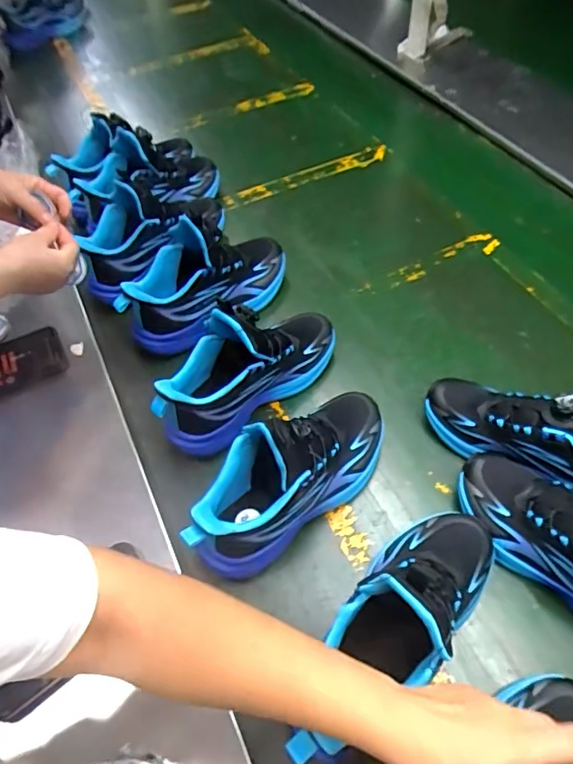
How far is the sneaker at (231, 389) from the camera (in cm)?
60.9
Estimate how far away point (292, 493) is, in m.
0.48
